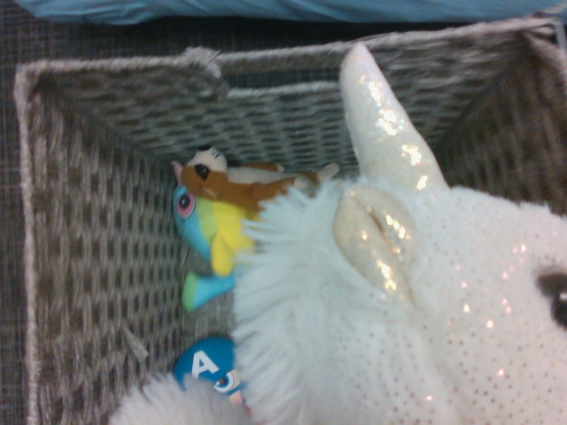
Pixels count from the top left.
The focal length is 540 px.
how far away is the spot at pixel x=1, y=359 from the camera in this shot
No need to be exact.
41 centimeters or so.
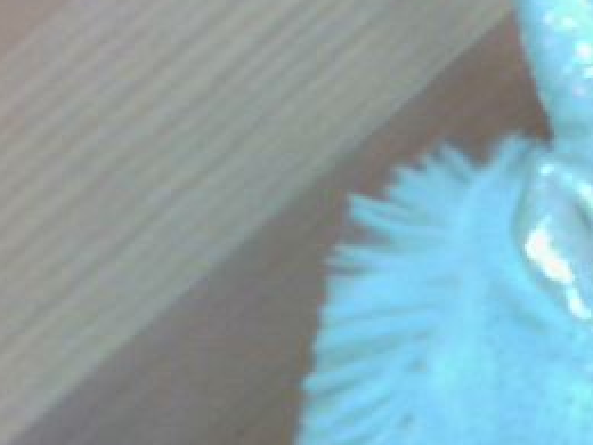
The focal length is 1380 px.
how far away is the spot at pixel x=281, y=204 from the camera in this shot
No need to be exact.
24 centimeters or so.
